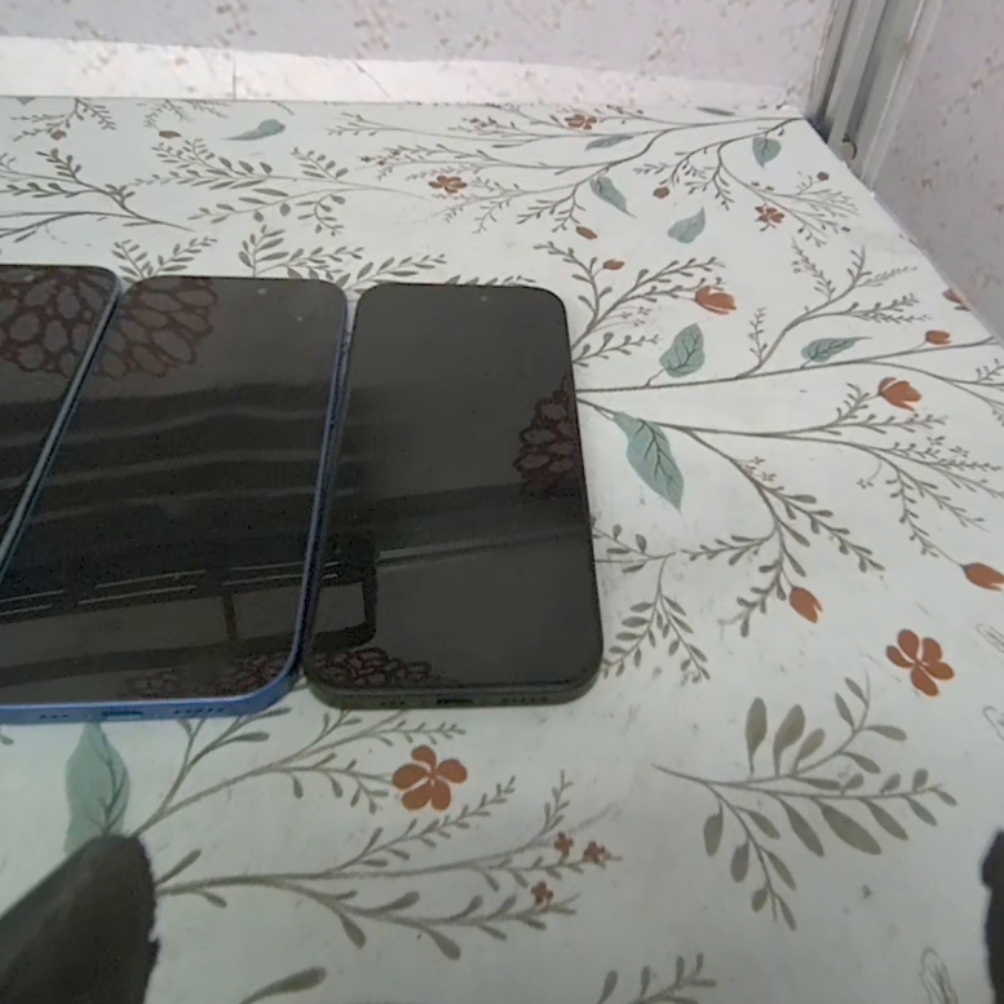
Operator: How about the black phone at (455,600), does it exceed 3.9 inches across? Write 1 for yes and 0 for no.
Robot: 0
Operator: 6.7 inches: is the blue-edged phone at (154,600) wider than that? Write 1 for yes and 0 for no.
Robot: 0
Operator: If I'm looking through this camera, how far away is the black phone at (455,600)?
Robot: 9 inches
